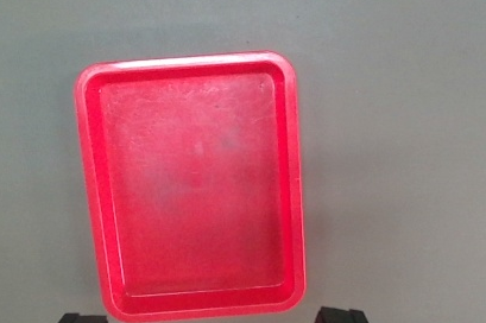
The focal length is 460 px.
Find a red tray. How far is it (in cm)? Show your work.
Position in the image: (294, 102)
Edges: (183, 58), (201, 318)
Apparent span = √((201 − 183)² + (318 − 58)²) = 261 px
Physical span ≈ 33.1 cm
Depth = focal length × physical span / apparent span = 460 × 33.1 / 261 = 58.3 cm
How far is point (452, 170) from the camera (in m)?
0.602
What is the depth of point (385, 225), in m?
0.614
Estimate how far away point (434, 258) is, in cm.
62.5
